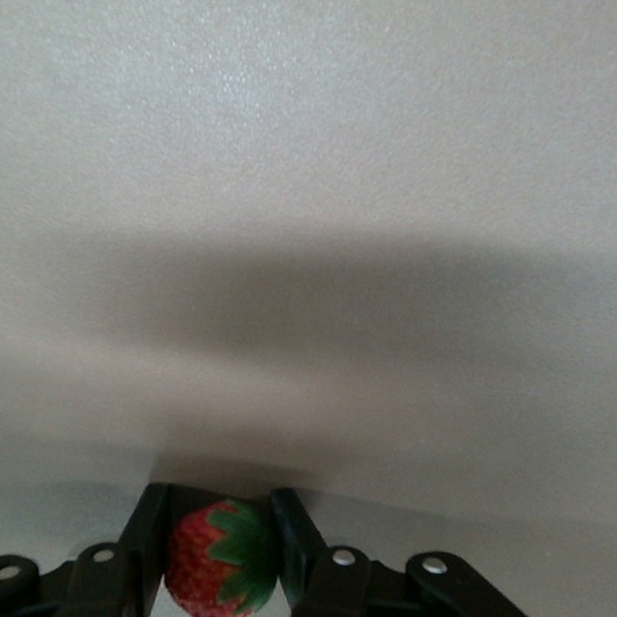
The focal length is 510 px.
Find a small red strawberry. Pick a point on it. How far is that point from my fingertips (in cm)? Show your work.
Where the fingertips would meet: pixel (222, 514), depth ≈ 16.4 cm
Small red strawberry: pixel (221, 551), depth ≈ 13.4 cm
Forward = object depth - fingertip depth = 13.4 - 16.4 = -3.0 cm
Right of the fingertips ≈ 0.2 cm
Down from the fingertips ≈ -0.2 cm
Total distance = sqrt(forward^2 + right^2 + down^2) = sqrt((-3.0)^2 + 0.2^2 + (-0.2)^2) = 3.0 cm
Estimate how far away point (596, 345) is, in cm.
13.3
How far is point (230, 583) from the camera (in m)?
0.13
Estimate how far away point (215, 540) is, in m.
0.14
